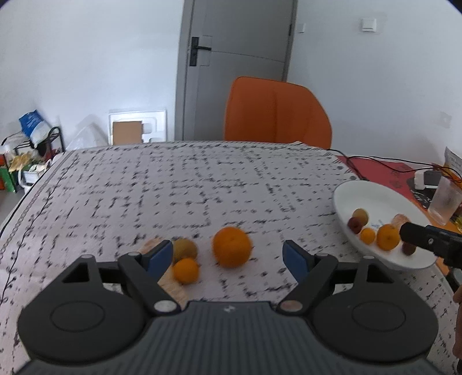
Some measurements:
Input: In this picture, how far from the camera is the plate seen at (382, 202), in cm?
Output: 31.9 cm
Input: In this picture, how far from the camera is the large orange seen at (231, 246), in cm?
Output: 20.4 cm
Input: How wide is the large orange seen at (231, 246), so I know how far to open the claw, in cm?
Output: 3.9 cm
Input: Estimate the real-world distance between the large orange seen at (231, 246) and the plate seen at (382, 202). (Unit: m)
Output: 0.303 m
